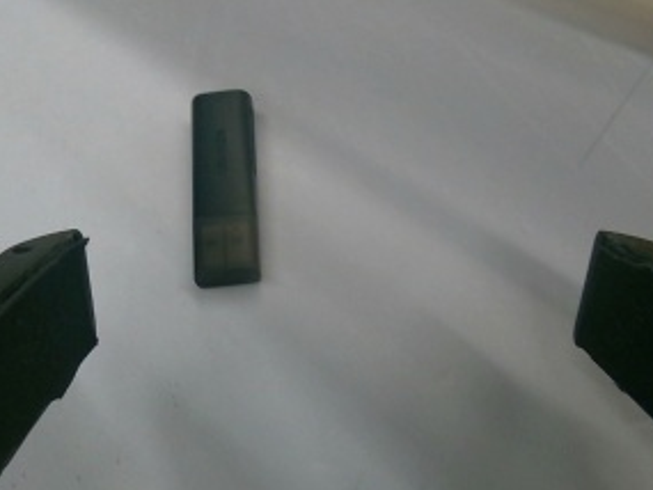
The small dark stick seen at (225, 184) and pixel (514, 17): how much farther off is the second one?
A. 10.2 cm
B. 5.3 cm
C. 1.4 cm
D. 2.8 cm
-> B
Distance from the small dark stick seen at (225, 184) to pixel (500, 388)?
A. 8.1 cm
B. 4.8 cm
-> A
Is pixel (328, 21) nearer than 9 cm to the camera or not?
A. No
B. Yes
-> A
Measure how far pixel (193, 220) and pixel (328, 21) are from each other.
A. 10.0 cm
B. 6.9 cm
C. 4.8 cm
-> A
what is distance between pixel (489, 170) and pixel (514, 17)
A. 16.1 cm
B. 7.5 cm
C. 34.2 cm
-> B
